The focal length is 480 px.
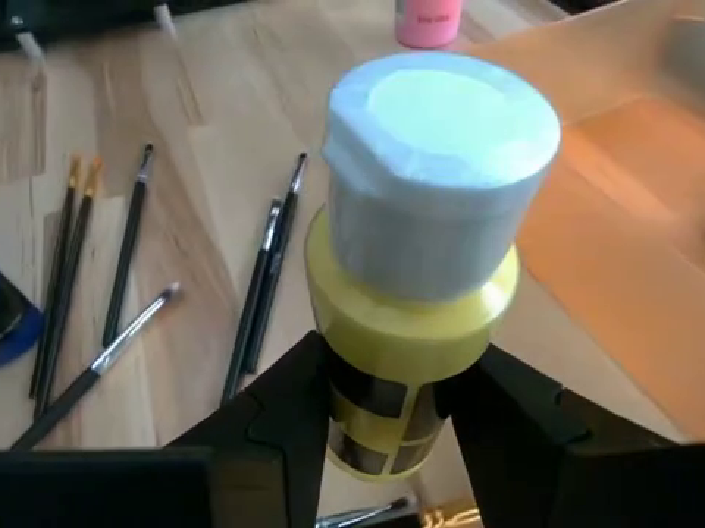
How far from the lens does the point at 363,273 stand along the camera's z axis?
6.0 centimetres

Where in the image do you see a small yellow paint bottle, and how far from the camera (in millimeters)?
[416, 233], 52 millimeters

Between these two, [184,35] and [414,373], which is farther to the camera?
[184,35]

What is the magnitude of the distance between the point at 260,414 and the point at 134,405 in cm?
15.0

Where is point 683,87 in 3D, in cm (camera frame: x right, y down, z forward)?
(21.4, -11.4, 30.6)

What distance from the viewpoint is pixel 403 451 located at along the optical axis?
9.1 centimetres

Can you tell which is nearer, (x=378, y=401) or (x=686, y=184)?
(x=378, y=401)

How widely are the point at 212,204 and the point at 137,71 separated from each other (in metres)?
0.169

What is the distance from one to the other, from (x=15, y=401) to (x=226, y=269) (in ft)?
0.337

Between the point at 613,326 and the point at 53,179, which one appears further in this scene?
the point at 53,179

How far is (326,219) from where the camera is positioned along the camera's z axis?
6.8 cm

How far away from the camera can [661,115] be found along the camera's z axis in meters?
0.296

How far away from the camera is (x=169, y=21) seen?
394 millimetres

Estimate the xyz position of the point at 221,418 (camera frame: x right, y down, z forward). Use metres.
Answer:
(-0.018, 0.021, 0.065)

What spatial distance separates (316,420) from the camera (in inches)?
3.16

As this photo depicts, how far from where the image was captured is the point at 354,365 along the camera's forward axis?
0.235 ft

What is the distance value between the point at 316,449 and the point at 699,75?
1.144 ft

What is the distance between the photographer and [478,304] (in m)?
0.064
